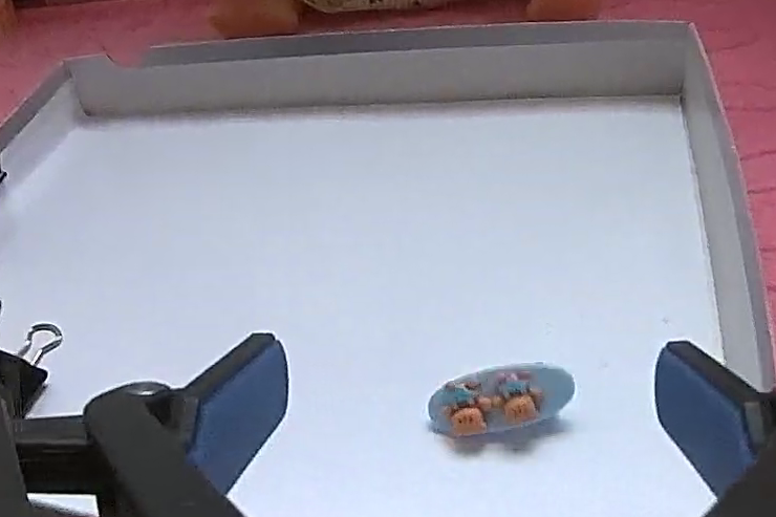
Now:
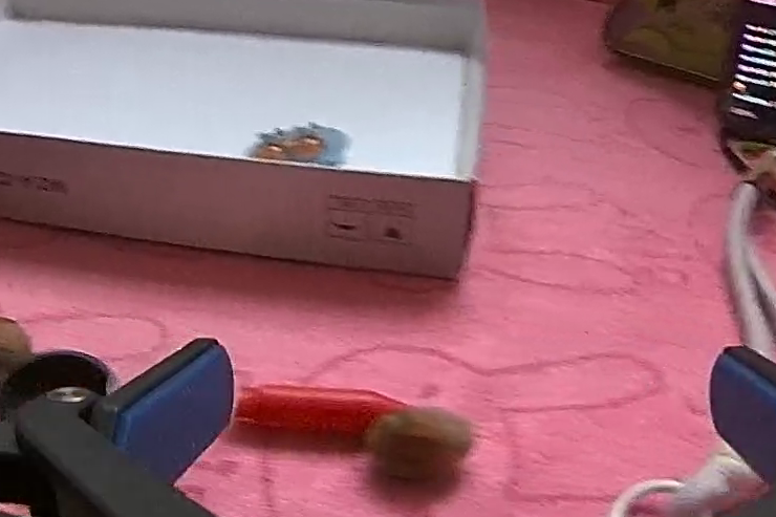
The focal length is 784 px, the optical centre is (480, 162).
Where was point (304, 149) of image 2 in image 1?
[512, 403]
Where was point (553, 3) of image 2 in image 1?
out of view
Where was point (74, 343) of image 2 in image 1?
out of view
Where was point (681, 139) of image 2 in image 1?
out of view
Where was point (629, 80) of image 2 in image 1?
out of view
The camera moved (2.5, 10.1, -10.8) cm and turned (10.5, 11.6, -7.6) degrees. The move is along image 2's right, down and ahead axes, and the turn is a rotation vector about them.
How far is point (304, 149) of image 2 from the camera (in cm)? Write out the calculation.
In image 1: (512, 403)
Lens distortion: too large to triangulate
Depth by eye ≈ 28.9 cm
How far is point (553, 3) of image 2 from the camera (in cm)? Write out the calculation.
In image 1: out of view, so can't triangulate
Depth by eye ≈ 57.6 cm
